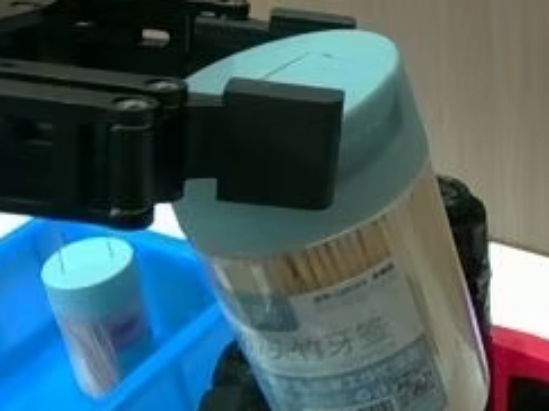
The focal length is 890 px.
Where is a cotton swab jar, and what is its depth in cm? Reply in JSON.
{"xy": [351, 339], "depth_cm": 16.4}
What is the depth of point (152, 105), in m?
0.125
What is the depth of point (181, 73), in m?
0.196
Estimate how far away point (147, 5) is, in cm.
19.2
